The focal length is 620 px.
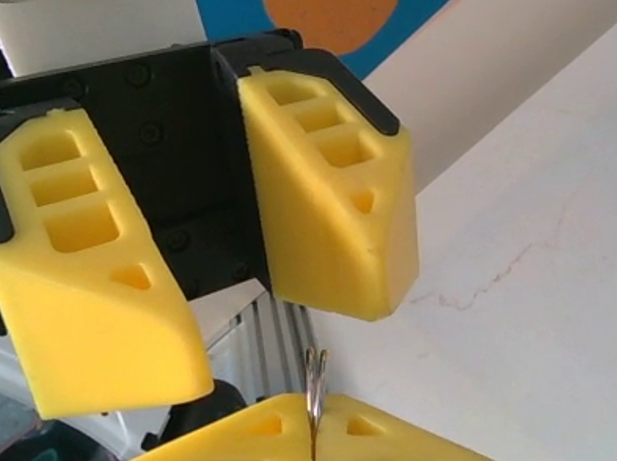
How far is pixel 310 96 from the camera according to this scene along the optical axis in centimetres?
13.8

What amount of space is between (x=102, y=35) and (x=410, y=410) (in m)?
0.440

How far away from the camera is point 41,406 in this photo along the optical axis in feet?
0.344

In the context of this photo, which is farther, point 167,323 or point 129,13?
point 129,13

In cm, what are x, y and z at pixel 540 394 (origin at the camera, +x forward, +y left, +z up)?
(44.2, -16.5, -11.6)

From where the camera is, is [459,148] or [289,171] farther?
[459,148]

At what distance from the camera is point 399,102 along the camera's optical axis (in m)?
0.727

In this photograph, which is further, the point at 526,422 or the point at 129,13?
the point at 526,422

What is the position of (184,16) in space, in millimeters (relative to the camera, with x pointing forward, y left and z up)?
(154, 31, 54)

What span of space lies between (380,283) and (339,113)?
43mm

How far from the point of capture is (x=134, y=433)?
457 millimetres

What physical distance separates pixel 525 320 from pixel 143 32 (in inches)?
16.57

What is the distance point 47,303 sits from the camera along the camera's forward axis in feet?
0.307

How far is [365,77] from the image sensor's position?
706 millimetres

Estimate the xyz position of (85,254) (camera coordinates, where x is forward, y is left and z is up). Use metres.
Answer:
(0.096, 0.035, -0.004)

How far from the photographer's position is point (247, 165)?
5.92 inches

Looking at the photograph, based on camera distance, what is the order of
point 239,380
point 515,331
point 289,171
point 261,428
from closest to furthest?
point 261,428 → point 289,171 → point 515,331 → point 239,380

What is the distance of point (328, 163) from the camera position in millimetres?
118

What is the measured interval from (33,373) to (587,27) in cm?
77.6

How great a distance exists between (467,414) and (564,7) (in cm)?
49.8

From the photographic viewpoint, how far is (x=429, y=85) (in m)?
0.723

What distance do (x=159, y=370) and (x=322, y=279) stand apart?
1.77 inches

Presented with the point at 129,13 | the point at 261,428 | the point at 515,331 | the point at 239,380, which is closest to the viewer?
the point at 261,428
